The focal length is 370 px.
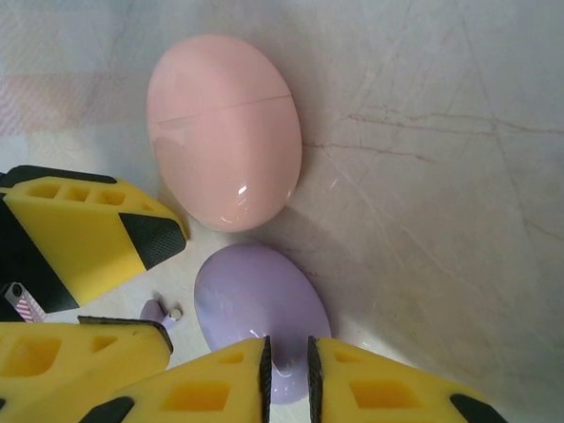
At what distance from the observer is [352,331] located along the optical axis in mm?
101

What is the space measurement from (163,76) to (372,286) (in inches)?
2.86

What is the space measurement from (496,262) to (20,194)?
0.142 meters

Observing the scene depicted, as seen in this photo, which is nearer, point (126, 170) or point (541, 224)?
point (541, 224)

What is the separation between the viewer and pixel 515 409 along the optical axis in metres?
0.075

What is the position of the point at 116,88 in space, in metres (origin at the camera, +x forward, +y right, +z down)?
(0.154, -0.068, -0.051)

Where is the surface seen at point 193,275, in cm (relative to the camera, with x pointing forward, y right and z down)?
(15.8, -3.8, 2.7)

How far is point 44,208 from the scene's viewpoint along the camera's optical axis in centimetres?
12.7

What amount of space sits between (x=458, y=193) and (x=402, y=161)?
13 millimetres

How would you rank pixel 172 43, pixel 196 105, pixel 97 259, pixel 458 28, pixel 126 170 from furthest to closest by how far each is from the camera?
pixel 126 170, pixel 97 259, pixel 172 43, pixel 196 105, pixel 458 28

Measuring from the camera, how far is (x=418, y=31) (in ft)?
0.217

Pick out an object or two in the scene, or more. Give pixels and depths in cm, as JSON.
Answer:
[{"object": "purple earbud", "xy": [158, 313], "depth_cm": 19.1}, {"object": "purple case", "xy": [258, 311], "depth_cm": 9.7}]

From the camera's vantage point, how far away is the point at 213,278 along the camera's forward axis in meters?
0.109

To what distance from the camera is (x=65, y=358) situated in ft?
0.285

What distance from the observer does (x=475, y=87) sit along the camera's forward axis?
0.205ft

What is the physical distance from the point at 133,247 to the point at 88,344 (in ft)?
0.192

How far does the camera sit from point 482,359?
7.7cm
